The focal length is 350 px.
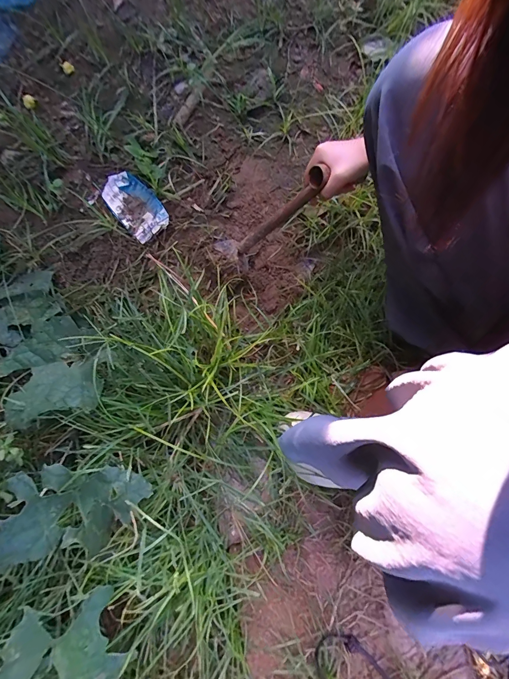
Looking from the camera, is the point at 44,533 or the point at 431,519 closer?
the point at 431,519

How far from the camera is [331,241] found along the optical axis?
64.2 centimetres

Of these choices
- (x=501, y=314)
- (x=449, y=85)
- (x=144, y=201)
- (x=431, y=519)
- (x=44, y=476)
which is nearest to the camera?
(x=431, y=519)

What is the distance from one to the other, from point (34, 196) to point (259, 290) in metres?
0.475

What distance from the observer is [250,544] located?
0.504 meters

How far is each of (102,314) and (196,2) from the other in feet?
2.535

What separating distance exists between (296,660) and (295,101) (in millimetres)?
976

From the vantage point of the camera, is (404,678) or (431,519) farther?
(404,678)

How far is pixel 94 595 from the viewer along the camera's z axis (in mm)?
452

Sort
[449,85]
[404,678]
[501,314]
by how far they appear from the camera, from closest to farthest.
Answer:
[449,85]
[501,314]
[404,678]

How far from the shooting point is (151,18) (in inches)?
32.09

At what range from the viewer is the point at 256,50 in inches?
30.36

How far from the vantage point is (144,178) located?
68.2 cm

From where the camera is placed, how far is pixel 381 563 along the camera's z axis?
167mm

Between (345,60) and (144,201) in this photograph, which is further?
(345,60)

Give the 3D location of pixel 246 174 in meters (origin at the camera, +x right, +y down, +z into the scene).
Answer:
(-0.017, -0.334, 0.701)

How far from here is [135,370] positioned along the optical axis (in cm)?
52.0

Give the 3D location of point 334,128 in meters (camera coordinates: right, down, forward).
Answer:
(0.159, -0.420, 0.689)

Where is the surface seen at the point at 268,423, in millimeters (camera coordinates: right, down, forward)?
(20, 115, 475)

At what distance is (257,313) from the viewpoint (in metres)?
0.635

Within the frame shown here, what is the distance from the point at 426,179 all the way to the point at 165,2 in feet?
3.051

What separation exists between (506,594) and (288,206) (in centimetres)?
51.1

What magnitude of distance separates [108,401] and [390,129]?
0.468m
